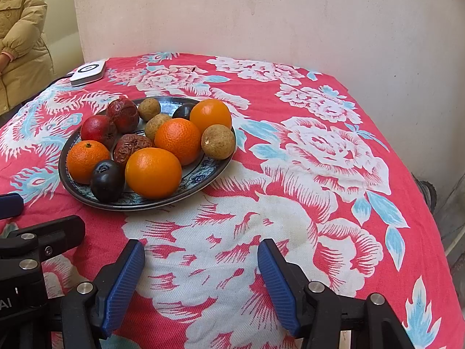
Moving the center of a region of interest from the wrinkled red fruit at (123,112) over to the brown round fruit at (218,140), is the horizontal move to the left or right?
right
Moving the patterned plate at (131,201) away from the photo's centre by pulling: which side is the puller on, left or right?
left
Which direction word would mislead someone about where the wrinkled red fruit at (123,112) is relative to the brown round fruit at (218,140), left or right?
right
